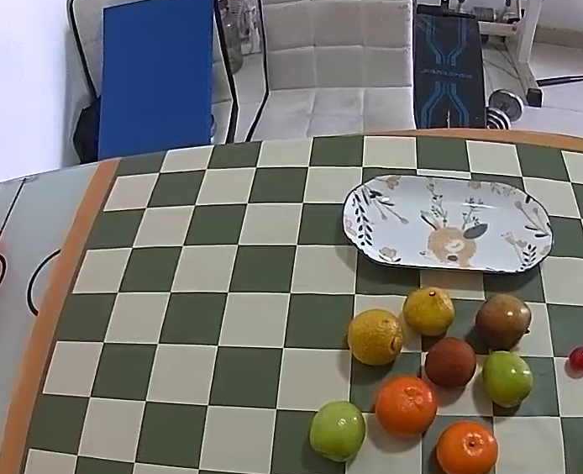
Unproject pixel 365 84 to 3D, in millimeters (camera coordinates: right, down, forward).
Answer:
(193, -437, 1409)

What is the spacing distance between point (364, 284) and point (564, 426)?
11.71 inches

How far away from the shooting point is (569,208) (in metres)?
0.682

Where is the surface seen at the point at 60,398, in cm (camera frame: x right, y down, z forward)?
(-30.4, 19.0, 59.5)

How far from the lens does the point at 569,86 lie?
6.849 ft

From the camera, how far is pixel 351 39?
1.325m

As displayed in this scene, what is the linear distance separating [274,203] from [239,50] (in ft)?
6.134

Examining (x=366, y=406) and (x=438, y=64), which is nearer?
(x=366, y=406)

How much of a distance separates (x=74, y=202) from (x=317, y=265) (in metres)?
0.445

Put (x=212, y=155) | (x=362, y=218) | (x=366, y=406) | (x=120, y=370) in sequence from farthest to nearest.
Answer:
(x=212, y=155), (x=362, y=218), (x=120, y=370), (x=366, y=406)

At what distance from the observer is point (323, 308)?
0.622 metres

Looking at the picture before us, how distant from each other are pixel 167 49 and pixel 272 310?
89.2 cm

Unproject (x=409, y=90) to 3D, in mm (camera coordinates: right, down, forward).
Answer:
(315, -423, 1391)

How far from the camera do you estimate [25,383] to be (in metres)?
0.616

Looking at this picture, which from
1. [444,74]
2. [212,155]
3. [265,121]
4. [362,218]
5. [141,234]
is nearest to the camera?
[362,218]

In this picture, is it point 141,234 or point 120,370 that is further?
point 141,234

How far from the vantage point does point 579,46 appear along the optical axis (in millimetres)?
2322

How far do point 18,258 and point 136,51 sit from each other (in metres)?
0.697

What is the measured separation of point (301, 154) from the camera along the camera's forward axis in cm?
80.8

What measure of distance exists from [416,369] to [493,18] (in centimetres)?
219.8

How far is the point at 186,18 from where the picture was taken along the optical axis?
48.13 inches

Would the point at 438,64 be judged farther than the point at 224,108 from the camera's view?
Yes

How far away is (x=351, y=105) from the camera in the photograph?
4.501ft
